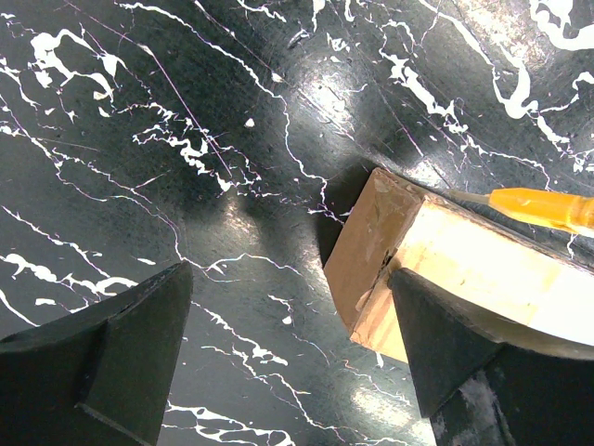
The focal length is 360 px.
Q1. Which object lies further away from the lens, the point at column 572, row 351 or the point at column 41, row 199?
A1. The point at column 41, row 199.

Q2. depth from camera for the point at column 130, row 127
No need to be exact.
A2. 19 cm.

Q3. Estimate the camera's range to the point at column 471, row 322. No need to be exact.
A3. 9 cm.

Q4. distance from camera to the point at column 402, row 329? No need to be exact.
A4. 14 cm.

